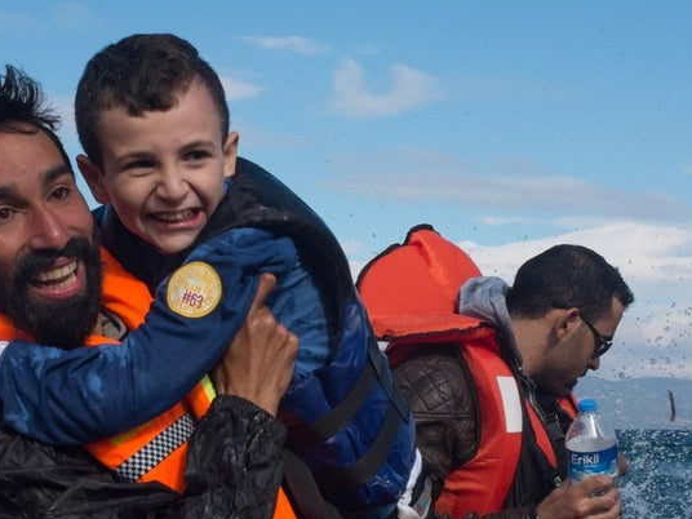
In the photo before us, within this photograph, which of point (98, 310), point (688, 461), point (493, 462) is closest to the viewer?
point (98, 310)

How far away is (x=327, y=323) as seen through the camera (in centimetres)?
268

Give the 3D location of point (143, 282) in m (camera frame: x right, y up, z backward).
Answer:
(-0.49, -0.05, -2.89)

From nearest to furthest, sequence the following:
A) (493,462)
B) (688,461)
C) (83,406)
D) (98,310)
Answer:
1. (83,406)
2. (98,310)
3. (493,462)
4. (688,461)

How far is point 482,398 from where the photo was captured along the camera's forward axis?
4.02 m

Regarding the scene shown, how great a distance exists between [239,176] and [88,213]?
1.25 ft

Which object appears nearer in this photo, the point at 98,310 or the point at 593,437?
the point at 98,310

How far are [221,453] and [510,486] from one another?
203 cm

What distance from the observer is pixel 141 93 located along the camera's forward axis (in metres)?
2.87

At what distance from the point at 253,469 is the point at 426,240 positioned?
2.50 metres

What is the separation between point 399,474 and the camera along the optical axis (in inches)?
116

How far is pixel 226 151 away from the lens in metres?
3.07

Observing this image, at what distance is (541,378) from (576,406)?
431 mm

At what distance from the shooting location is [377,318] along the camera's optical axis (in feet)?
13.5

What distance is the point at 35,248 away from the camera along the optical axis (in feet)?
8.44

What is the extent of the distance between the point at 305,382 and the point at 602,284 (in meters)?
2.27

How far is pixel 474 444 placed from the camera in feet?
13.2

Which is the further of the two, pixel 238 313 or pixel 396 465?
pixel 396 465

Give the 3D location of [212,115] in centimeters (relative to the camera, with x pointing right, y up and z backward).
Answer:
(-32, 35, -293)

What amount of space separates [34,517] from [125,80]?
1176mm

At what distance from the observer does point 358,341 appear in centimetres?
278

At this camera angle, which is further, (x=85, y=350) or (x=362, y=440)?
(x=362, y=440)

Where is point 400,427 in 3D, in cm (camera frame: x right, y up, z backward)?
(14, -42, -296)
